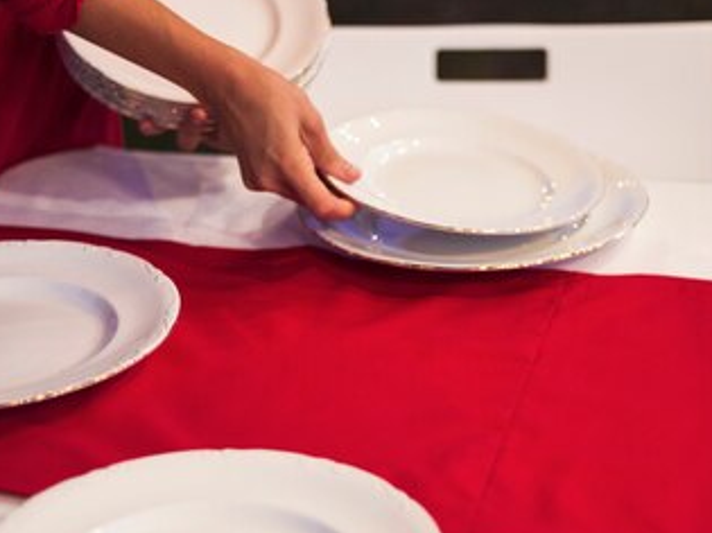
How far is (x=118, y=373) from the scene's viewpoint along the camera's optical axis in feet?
4.17

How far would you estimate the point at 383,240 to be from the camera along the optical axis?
1477mm

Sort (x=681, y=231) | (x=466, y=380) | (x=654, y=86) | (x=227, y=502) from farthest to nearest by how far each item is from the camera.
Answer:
(x=654, y=86) → (x=681, y=231) → (x=466, y=380) → (x=227, y=502)

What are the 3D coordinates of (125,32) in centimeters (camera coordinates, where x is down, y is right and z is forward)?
(-23, -23, 150)

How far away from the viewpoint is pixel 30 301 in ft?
4.57

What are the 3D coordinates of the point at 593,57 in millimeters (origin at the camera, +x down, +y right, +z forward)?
(-297, 338, 2127)

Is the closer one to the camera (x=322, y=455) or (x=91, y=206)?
(x=322, y=455)

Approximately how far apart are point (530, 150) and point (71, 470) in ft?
2.30

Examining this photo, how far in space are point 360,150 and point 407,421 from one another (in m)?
0.50

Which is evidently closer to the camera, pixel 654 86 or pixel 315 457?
pixel 315 457

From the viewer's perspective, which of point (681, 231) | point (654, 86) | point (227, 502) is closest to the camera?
point (227, 502)

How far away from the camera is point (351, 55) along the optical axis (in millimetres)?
2157

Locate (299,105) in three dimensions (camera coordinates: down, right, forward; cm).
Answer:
(-16, -6, 147)

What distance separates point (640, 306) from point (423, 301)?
20 cm

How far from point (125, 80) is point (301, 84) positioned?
19cm

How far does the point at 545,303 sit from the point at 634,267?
13 cm

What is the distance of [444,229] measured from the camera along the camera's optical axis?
137 cm

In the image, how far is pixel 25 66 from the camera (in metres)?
1.84

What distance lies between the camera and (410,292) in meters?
1.41

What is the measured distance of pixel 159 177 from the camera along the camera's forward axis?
1725mm

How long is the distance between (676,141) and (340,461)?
1.12 meters

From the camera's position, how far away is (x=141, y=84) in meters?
1.65

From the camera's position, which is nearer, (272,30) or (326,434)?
(326,434)
